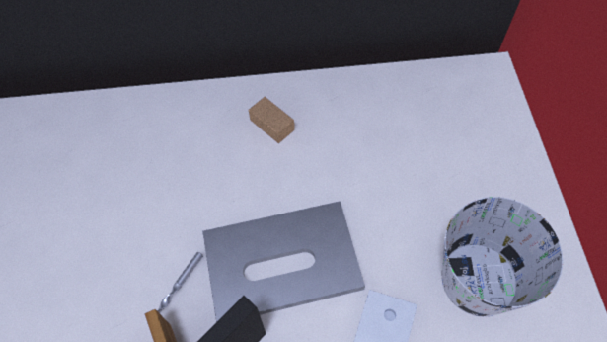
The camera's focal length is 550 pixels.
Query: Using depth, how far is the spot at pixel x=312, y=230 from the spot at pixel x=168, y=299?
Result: 22 cm
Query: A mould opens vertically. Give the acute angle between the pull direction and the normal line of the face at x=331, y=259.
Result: 0°
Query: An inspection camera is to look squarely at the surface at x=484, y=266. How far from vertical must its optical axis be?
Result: 0°
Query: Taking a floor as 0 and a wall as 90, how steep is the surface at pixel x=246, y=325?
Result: 89°
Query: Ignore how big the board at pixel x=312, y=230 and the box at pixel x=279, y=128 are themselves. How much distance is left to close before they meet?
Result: 13 cm
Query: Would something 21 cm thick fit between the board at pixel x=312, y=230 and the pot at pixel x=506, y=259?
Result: nope
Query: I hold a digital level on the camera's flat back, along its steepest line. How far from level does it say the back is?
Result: 29°
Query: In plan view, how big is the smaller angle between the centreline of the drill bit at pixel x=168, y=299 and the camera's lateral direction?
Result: 59°
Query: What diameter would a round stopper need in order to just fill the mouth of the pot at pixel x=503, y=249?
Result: 14 cm
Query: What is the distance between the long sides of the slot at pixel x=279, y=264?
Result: 3 cm
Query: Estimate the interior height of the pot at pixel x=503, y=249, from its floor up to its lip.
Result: 12 cm
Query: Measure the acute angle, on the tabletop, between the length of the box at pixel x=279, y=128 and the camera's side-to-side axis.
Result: 44°
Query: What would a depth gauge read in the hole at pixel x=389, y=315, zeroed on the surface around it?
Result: 1 cm
